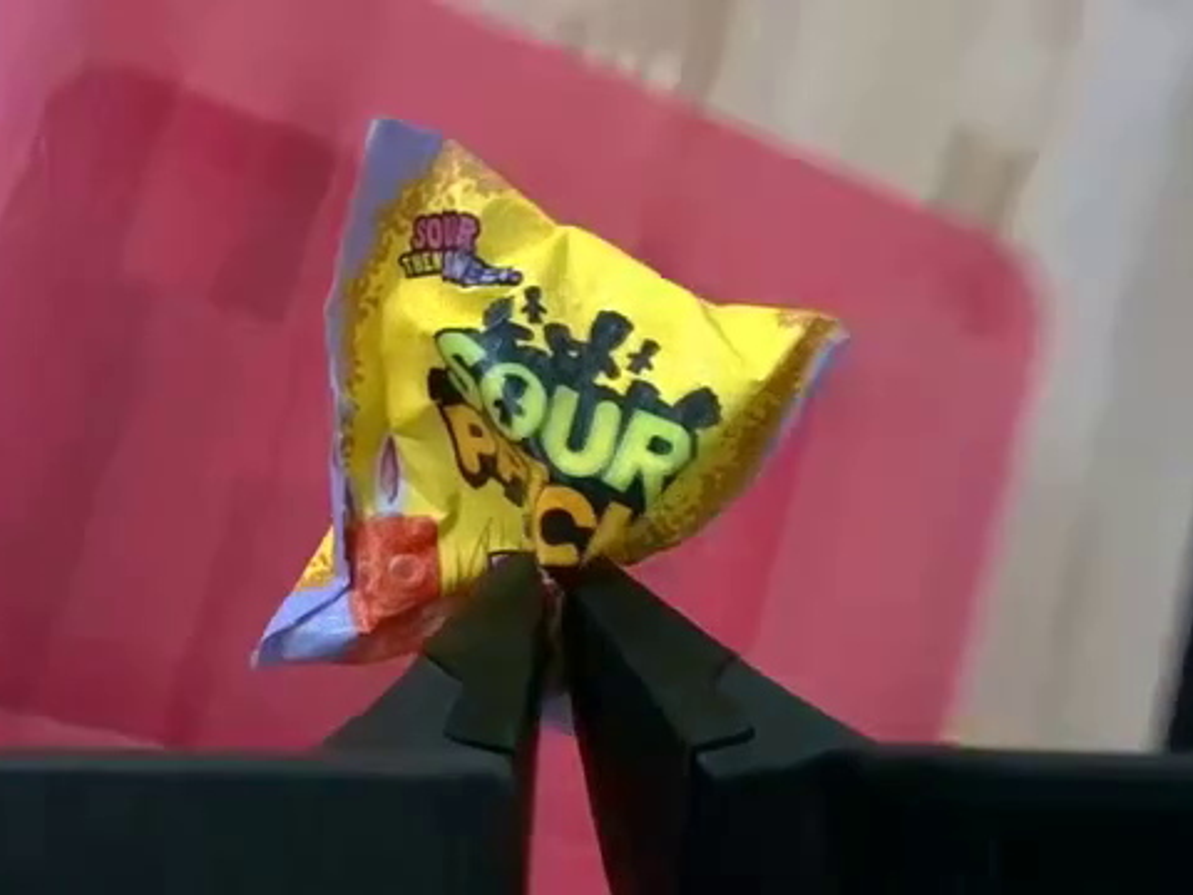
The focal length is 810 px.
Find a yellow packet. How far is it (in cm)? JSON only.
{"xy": [567, 399], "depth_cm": 9.8}
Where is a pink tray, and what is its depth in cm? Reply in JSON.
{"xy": [11, 381], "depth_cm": 20.4}
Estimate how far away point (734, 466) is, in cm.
10.0
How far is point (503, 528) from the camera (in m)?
0.105
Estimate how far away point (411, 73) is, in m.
0.228
